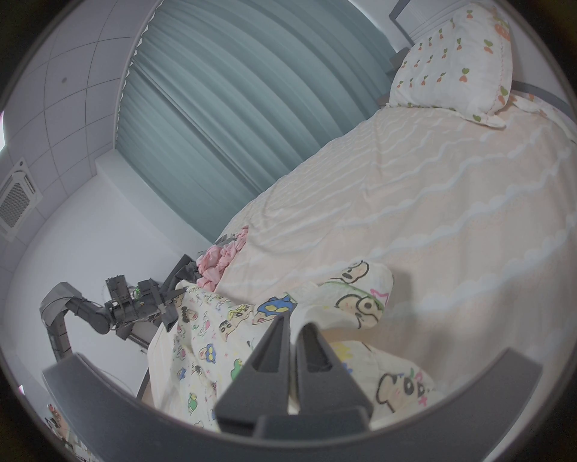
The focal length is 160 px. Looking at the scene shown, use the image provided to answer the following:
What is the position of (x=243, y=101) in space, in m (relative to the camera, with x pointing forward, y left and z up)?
(1.021, 0.370, 1.070)

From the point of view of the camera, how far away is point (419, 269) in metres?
0.13

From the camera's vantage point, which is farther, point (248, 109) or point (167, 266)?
point (167, 266)

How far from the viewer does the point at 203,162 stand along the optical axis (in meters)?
1.47

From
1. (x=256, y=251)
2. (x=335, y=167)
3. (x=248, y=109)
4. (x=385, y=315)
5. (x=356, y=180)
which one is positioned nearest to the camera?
(x=385, y=315)

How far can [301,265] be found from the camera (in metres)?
0.26

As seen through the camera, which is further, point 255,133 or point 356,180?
point 255,133

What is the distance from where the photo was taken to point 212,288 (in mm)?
514

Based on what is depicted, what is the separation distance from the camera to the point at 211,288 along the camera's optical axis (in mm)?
511

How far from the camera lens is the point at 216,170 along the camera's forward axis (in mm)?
1507

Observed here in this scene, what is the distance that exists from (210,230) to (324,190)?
7.474 ft

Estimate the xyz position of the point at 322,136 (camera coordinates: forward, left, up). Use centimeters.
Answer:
(110.0, -27.6, 74.8)

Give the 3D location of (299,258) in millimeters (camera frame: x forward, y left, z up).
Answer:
(295, -22, -51)

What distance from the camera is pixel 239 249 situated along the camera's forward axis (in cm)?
62.2

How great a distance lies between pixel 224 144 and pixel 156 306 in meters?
1.47

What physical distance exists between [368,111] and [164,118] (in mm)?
1993

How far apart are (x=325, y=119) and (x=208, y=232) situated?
2.25m

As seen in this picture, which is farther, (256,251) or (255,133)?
(255,133)

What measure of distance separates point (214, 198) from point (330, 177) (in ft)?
5.59

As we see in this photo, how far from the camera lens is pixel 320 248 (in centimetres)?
25.9

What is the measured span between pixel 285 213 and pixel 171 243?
247.7 cm

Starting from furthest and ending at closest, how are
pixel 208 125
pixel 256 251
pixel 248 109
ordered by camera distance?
pixel 208 125 → pixel 248 109 → pixel 256 251

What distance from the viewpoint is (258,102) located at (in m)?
1.01
